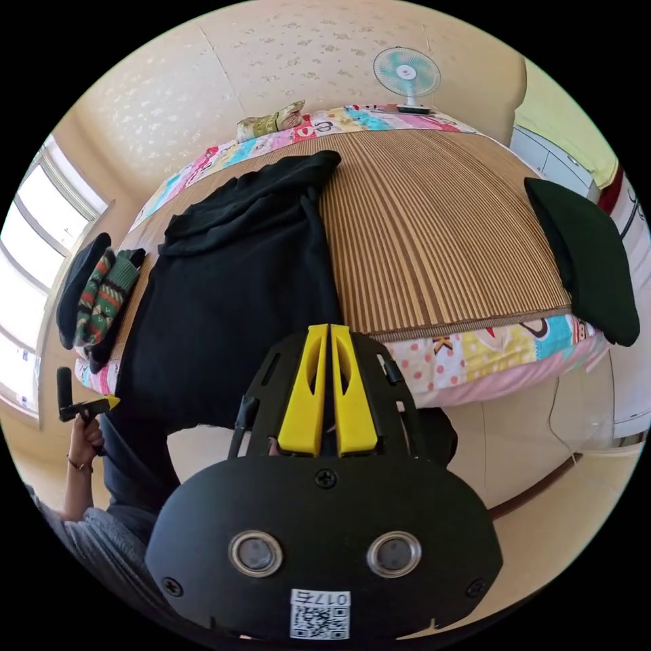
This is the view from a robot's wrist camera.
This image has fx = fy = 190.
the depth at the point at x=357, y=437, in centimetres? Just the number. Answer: 6.0
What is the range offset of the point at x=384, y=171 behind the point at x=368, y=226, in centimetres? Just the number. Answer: 5.2
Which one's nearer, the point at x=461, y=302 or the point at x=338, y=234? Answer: point at x=461, y=302
